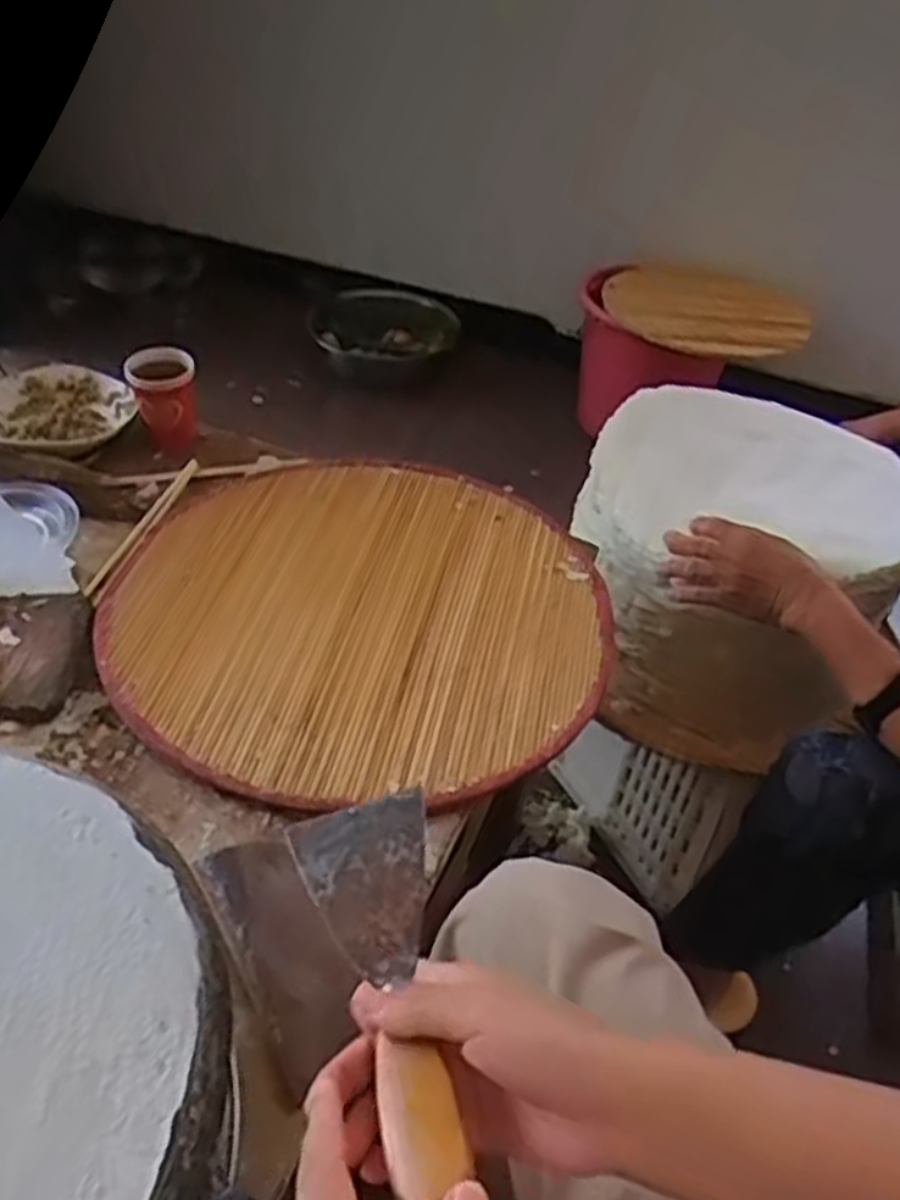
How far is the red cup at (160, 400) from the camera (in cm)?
101.6
